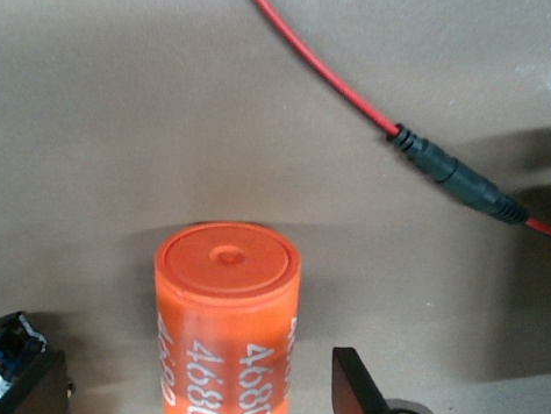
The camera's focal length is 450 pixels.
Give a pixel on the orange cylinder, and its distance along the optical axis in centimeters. (227, 359), 13.1 cm
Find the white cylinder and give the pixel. The camera can't see the white cylinder from here.
